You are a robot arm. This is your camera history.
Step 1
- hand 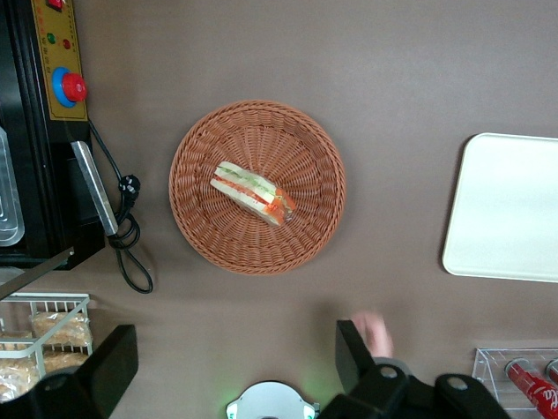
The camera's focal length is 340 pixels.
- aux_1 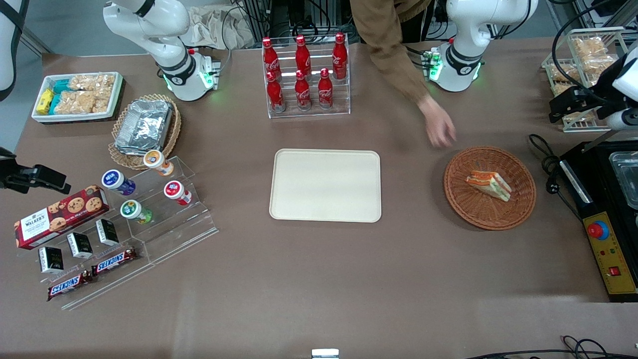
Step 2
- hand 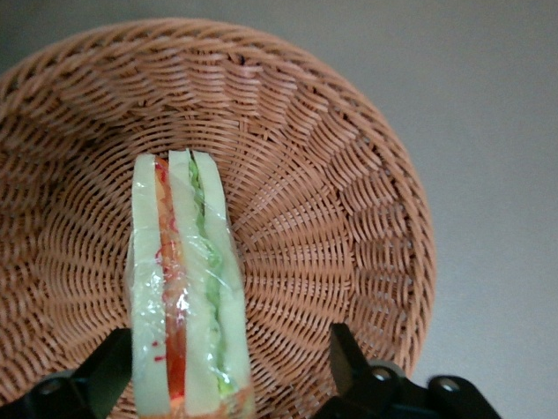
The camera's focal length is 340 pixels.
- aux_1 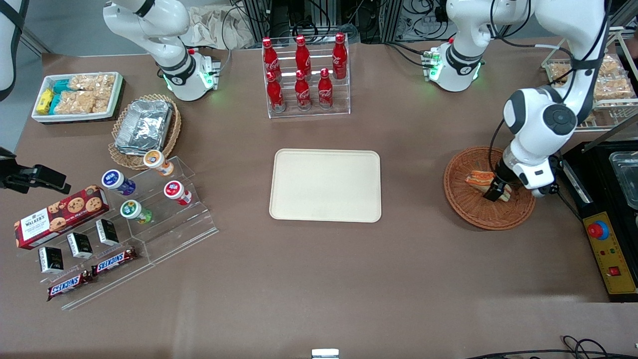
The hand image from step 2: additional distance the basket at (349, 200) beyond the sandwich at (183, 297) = 89 mm
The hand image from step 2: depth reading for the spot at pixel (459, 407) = 89 mm
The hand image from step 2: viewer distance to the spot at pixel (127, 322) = 229 mm
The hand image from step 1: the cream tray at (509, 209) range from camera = 622 mm
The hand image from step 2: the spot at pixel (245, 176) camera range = 233 mm
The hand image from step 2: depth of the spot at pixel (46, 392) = 97 mm
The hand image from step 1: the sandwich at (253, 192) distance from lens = 516 mm
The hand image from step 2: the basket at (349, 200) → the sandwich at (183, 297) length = 132 mm
